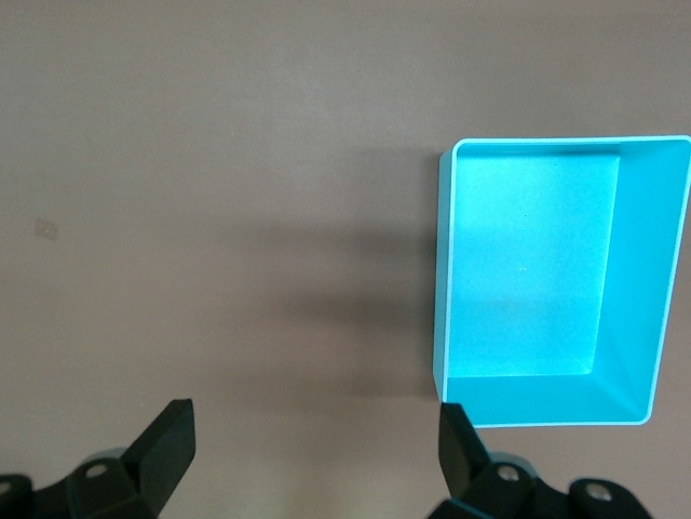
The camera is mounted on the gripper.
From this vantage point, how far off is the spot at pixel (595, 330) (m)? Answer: 0.558
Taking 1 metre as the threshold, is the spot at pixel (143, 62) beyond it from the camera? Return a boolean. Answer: False
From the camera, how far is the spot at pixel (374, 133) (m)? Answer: 0.501
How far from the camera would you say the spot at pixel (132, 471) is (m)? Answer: 0.113
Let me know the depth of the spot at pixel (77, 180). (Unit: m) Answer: 0.510
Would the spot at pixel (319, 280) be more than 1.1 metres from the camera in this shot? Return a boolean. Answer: False
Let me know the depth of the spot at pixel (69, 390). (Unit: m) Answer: 0.572
